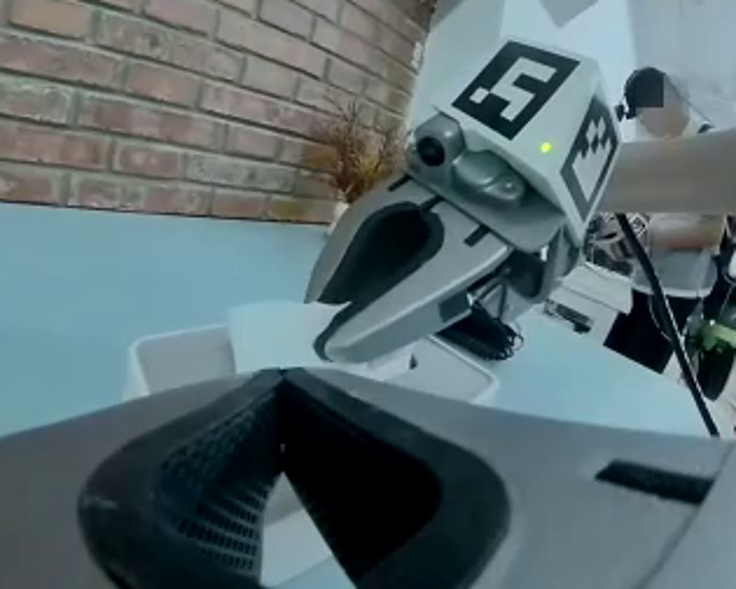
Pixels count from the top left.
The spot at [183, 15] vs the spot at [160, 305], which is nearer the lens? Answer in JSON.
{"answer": "spot at [160, 305]"}

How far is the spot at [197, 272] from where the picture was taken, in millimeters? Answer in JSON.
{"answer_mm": 378}

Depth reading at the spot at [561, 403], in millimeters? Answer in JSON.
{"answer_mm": 394}

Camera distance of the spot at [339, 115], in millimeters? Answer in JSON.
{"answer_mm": 675}

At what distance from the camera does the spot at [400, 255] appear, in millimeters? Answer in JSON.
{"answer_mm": 232}

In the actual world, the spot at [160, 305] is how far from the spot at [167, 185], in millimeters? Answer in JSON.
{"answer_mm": 288}

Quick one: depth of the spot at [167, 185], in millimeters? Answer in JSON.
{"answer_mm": 478}

